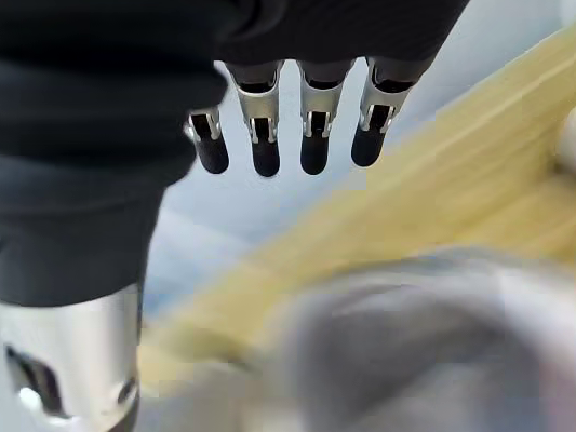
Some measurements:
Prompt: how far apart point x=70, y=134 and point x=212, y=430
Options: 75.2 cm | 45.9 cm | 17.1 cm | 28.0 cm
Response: 17.1 cm

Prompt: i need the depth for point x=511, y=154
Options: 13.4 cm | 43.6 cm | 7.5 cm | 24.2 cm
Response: 24.2 cm

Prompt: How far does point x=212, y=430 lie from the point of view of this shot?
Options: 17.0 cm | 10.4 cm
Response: 17.0 cm

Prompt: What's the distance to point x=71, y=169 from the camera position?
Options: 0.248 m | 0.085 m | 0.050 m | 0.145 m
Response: 0.050 m

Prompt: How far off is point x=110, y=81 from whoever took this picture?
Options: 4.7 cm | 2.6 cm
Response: 4.7 cm

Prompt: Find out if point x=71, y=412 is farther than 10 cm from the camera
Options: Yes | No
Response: No

